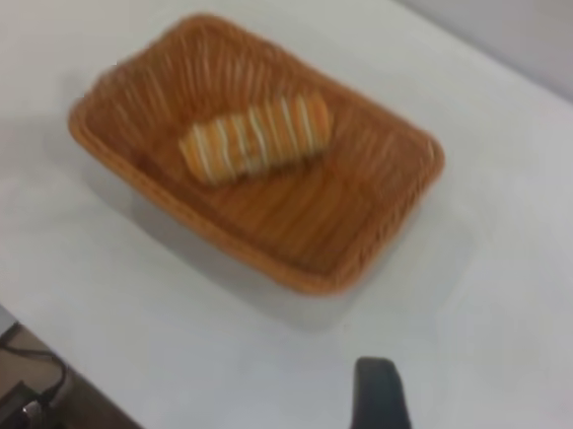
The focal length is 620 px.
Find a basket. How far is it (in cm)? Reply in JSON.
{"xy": [309, 223], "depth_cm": 58.9}
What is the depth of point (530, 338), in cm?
56.7
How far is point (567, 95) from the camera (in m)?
0.711
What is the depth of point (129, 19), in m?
0.723
